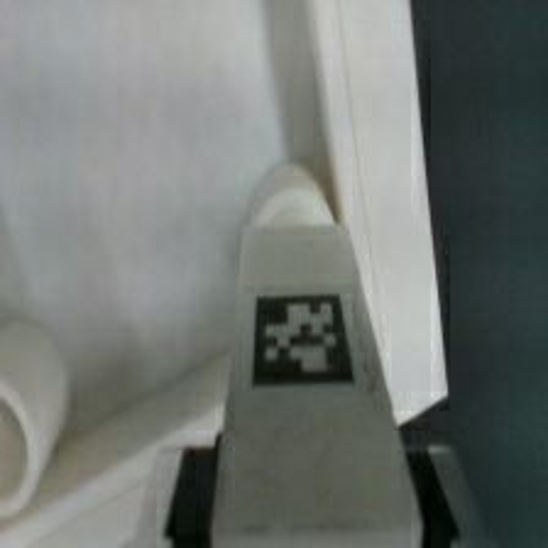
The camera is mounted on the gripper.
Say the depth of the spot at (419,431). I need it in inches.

7.1 in.

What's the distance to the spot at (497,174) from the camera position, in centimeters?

15.9 cm.

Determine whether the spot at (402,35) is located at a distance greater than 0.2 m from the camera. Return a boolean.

False

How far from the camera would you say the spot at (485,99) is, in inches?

6.0 in.

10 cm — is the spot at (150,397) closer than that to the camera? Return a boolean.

False

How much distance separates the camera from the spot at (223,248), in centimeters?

15.8 cm.

